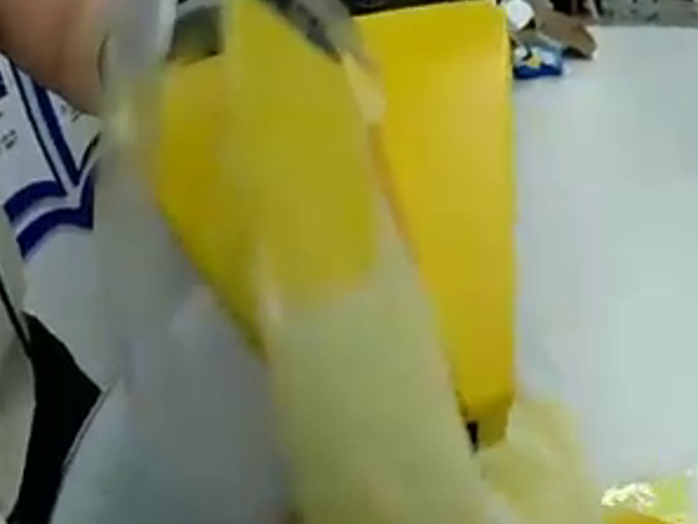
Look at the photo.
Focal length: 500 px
**Question:** What is the distance between the camera and the surface at [619, 290]? Roughly is fine.
**Answer:** around 46 cm

**Question:** Depth ordering question: the surface at [579, 29] in front of the surface at [74, 259] relative to the camera?
**Answer:** yes

**Question:** is the camera less than 70 cm away from the surface at [609, 264]
**Answer:** yes

